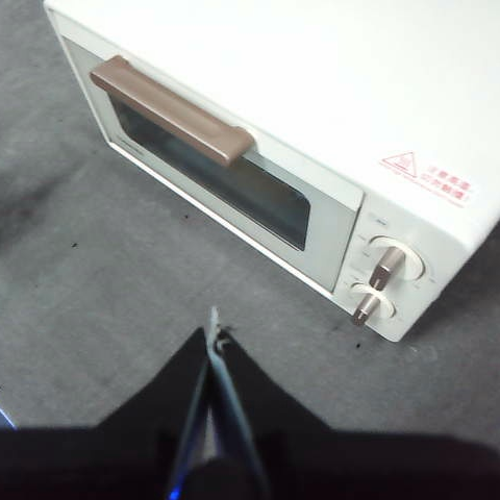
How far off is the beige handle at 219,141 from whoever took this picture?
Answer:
~29.8cm
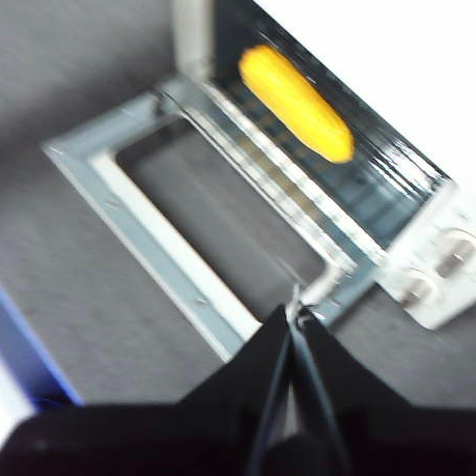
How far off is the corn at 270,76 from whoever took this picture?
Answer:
~42.7cm
